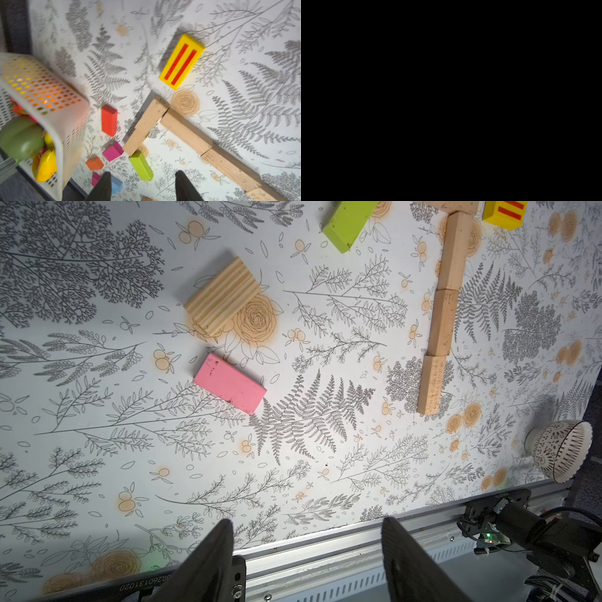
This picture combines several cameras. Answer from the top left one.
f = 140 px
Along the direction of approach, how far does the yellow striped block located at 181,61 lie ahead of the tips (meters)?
0.101 m
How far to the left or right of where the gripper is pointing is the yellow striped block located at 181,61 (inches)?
1.8 in right
